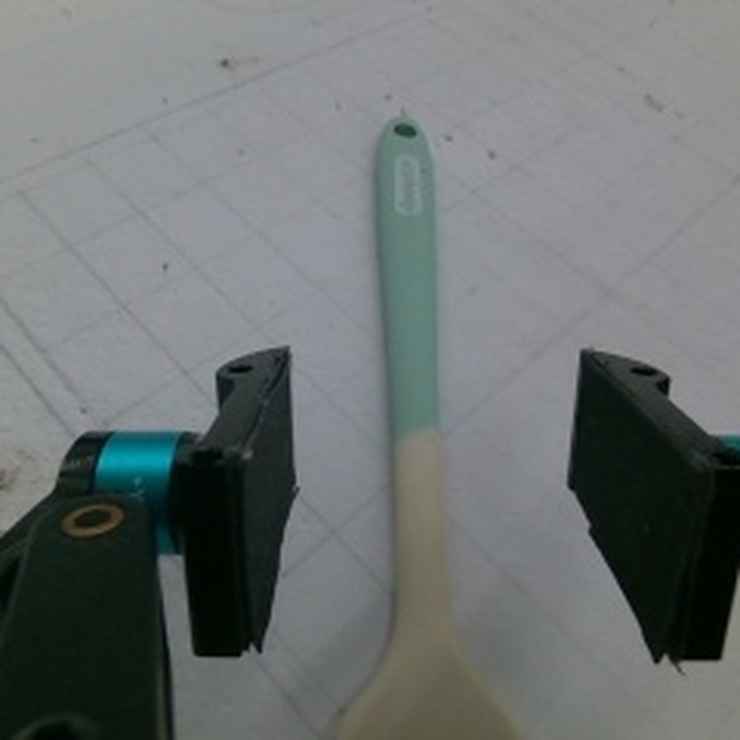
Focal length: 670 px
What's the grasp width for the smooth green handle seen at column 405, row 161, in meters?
0.014 m.
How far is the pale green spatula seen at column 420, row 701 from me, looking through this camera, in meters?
0.114 m.
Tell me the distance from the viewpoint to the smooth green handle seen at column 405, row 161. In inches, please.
7.5 in.
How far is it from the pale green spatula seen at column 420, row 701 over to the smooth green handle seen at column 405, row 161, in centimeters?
13.9 cm.
